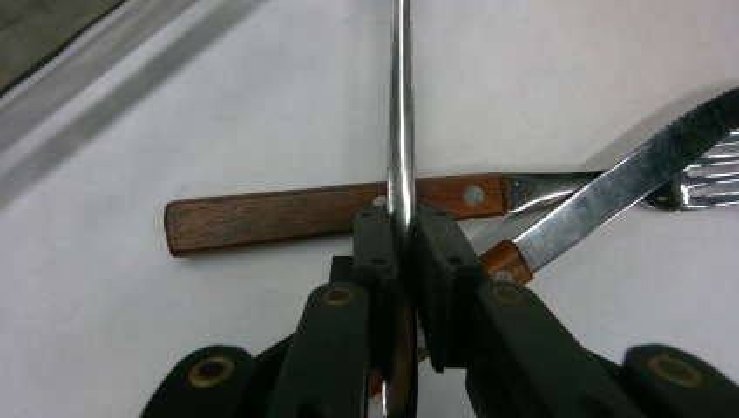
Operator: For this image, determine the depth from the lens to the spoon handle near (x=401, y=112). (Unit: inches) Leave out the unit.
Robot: 4.2
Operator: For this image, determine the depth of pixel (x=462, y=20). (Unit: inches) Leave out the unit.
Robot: 4.8
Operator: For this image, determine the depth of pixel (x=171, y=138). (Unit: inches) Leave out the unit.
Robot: 4.5
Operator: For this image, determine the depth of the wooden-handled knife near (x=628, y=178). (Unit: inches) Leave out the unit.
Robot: 4.6
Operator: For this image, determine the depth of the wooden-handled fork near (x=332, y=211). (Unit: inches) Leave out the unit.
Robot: 4.3
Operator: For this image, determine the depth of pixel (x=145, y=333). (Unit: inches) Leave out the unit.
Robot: 4.3
